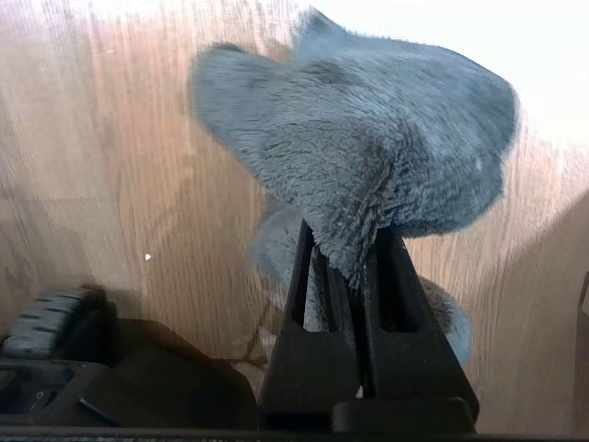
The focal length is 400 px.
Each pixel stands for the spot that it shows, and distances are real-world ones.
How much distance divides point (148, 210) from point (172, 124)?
0.115m

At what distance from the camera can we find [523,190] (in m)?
0.468

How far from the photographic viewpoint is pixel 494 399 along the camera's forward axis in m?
0.578

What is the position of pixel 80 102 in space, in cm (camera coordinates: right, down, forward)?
(-24.7, -13.6, 46.3)

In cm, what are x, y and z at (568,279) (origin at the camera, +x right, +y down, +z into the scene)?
(36.5, 7.7, 50.5)

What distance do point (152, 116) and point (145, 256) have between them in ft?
0.599

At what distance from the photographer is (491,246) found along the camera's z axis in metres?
0.496

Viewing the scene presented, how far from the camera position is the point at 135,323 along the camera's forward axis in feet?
1.857

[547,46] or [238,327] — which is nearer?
[547,46]

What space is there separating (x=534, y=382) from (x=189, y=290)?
52.0 centimetres

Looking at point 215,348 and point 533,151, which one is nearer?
point 533,151

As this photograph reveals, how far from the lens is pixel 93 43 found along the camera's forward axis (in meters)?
0.439

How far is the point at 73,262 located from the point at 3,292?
0.396ft

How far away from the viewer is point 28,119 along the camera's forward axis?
474 millimetres

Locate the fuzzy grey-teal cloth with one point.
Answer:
(355, 142)

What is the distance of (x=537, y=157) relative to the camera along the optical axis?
0.454 meters

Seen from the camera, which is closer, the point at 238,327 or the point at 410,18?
the point at 410,18

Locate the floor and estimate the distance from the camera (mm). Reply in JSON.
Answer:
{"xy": [72, 153], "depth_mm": 485}

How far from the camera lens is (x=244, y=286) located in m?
0.534
